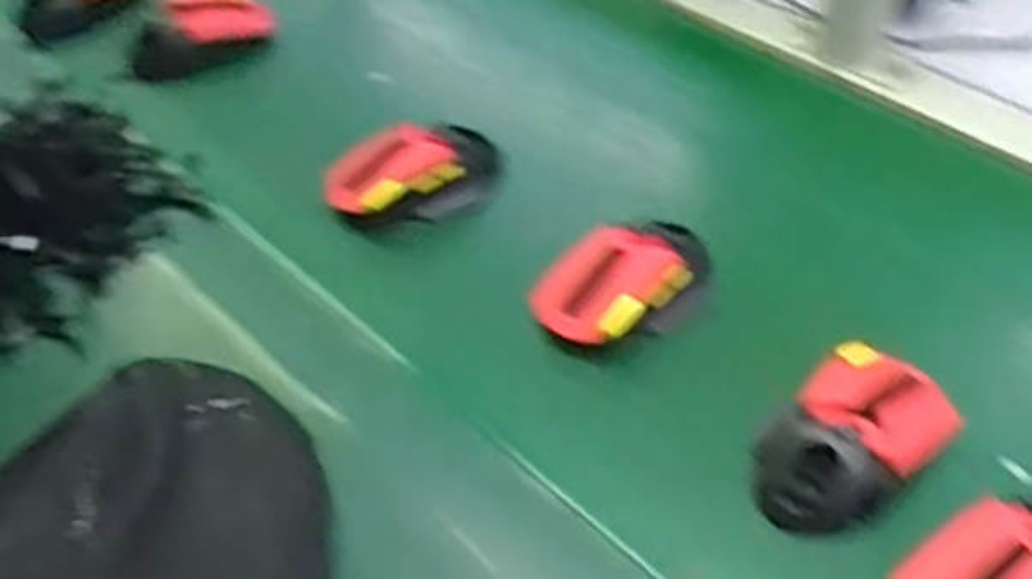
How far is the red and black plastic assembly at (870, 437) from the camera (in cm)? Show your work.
Edge pixels: (919, 368), (772, 524)
True size ≈ 10.9 cm
Size in pixels = √((919 - 772)² + (524 - 368)²) = 214 px
Focal length ≈ 1090 px
Depth = focal length × true size / size in pixels = 1090 × 10.9 / 214 = 55.5 cm
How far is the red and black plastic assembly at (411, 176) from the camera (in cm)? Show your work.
Edge pixels: (322, 186), (500, 161)
True size ≈ 12.0 cm
Size in pixels = √((500 - 322)² + (186 - 161)²) = 180 px
Depth = focal length × true size / size in pixels = 1090 × 12.0 / 180 = 72.7 cm
